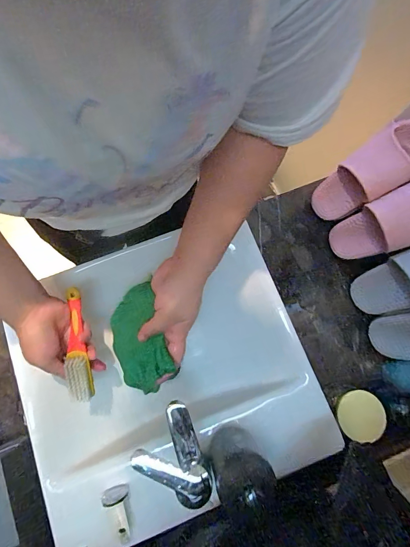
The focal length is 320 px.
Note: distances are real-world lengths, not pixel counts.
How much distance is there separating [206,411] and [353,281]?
40.4 centimetres

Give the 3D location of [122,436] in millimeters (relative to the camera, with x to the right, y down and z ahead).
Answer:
(-147, 280, 575)

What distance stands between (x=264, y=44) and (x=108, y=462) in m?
0.619

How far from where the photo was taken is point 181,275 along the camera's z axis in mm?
402

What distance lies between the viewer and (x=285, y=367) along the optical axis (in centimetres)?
56.7

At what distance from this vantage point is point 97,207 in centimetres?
32.6

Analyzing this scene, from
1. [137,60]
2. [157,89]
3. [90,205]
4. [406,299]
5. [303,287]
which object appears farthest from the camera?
[303,287]

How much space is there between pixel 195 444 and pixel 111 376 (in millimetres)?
211

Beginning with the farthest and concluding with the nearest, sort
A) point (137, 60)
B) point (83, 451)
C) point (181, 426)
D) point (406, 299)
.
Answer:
point (406, 299) > point (83, 451) > point (181, 426) > point (137, 60)

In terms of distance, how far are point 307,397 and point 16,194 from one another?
0.510m

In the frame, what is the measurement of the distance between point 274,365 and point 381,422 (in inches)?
8.37

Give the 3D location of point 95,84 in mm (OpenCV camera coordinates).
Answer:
(-72, -124, 193)

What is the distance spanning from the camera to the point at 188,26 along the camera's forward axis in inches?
7.16

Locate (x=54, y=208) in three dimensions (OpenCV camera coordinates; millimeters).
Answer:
(-144, -63, 288)

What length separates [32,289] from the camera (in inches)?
16.83

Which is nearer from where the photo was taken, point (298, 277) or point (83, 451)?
point (83, 451)

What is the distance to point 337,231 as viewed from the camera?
2.286 ft

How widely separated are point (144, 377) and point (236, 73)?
0.340 m

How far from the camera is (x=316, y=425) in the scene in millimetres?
534

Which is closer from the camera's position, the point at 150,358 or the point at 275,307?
the point at 150,358

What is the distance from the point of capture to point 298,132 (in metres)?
0.340

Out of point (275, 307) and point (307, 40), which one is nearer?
point (307, 40)

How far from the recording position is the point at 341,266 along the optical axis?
0.720m
